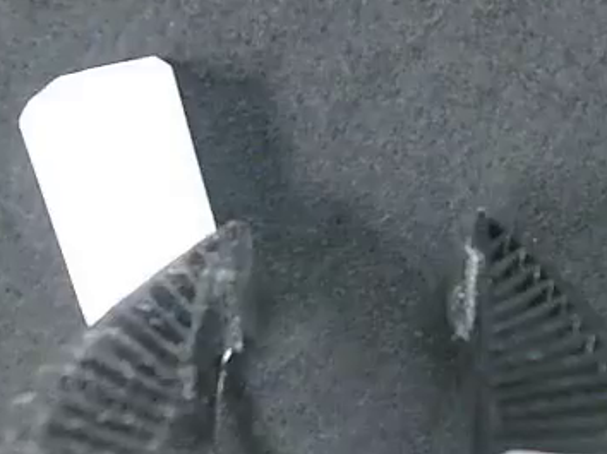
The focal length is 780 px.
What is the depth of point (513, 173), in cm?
15.1
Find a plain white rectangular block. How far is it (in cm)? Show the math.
Location: (120, 182)
Edge pixels: (46, 210), (196, 160)
Apparent span = sqrt((196 - 46)^2 + (210 - 160)^2) = 158 px
Physical span: about 2.7 cm
Depth = focal length * physical span / apparent span = 780 * 2.7 / 158 = 13.3 cm
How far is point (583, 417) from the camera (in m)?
0.088
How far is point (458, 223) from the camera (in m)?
0.151
